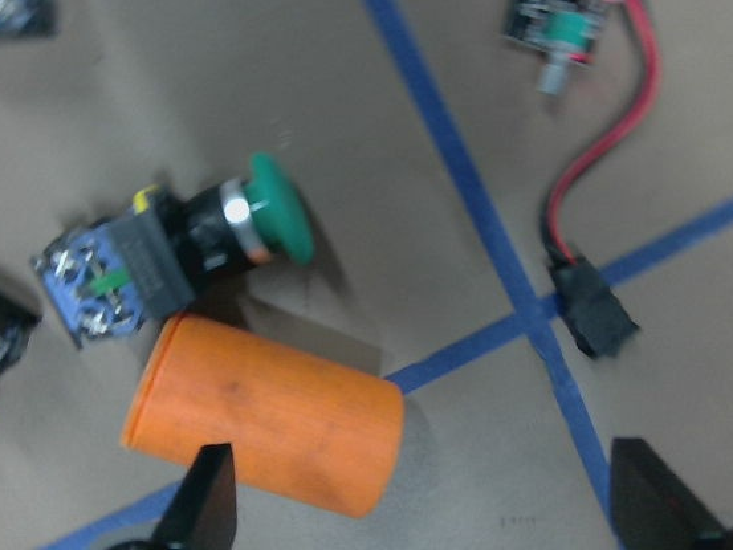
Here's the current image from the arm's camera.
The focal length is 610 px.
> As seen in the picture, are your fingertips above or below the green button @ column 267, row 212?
In the picture, the fingertips are below the green button @ column 267, row 212.
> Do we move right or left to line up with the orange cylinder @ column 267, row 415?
Left, that's it.
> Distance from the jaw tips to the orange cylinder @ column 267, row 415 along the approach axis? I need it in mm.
Still 31 mm.
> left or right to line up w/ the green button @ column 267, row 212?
Left, that's it.
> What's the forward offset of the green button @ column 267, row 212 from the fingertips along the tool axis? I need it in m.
0.036 m more.
